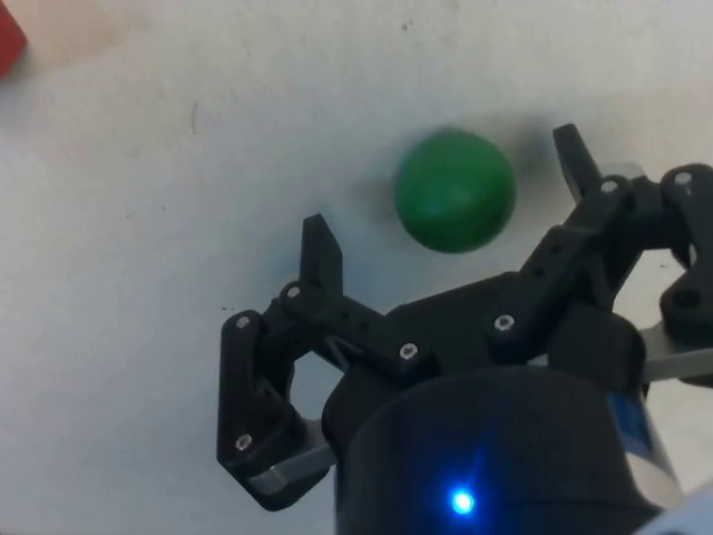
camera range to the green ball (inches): 9
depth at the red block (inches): 8
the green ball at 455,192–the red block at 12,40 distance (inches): 6
